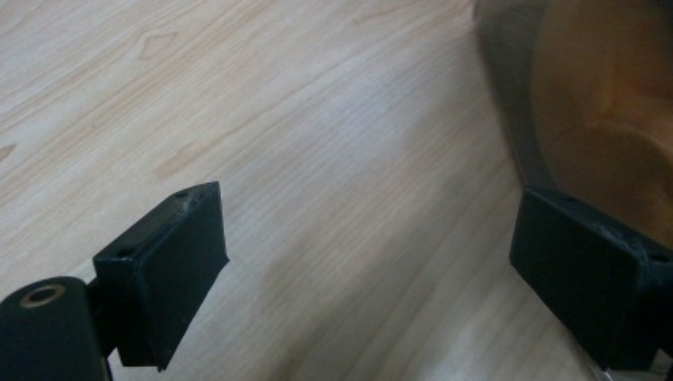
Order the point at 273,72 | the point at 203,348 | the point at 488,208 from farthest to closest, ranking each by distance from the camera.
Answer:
the point at 273,72
the point at 488,208
the point at 203,348

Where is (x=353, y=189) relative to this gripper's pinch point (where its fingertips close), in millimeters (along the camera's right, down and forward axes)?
(-3, -8, 27)

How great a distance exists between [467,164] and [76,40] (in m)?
0.191

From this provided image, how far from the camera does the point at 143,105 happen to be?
153 millimetres

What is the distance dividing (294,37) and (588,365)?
0.595 feet

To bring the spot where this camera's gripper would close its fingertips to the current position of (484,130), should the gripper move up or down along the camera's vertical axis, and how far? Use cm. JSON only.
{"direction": "up", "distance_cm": 3.4}

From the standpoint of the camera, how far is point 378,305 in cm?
12.6

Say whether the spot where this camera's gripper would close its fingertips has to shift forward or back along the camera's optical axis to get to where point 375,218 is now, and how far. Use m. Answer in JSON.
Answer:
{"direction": "forward", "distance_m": 0.024}

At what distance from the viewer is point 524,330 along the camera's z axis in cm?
12.4

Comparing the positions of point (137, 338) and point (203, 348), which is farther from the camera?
point (203, 348)

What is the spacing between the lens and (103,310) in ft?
0.211

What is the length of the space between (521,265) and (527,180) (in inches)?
2.44

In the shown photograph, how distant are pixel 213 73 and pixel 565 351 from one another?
18.2 centimetres

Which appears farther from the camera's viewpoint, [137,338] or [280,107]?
[280,107]

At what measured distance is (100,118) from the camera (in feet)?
0.491

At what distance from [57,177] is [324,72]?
0.121 metres

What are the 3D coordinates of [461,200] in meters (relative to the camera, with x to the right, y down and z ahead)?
(0.051, 0.004, 0.141)

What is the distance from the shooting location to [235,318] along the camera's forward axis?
0.403 feet

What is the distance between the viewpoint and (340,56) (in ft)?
0.540

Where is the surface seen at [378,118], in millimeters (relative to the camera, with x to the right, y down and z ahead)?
(19, -32, 153)

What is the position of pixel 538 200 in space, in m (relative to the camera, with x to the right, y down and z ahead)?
(0.051, 0.003, 0.086)

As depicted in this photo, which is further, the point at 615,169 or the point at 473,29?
the point at 473,29

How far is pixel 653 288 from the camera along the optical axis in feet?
0.203

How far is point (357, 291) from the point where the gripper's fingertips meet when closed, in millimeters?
33

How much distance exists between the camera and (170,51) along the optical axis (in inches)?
6.43

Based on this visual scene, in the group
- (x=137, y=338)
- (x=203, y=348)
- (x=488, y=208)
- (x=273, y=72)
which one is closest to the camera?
(x=137, y=338)
